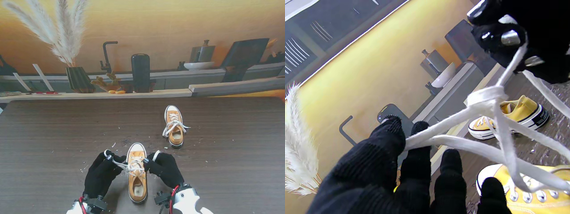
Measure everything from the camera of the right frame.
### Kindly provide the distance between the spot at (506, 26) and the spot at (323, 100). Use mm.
approximately 523 millimetres

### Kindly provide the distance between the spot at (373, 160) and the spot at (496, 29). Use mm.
approximately 128 millimetres

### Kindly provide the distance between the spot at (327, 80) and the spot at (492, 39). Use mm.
approximately 525 millimetres

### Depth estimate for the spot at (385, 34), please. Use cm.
approximately 60.5 centimetres

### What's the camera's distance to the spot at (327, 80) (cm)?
approximately 49.9 centimetres

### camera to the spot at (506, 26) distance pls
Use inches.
approximately 5.0 inches

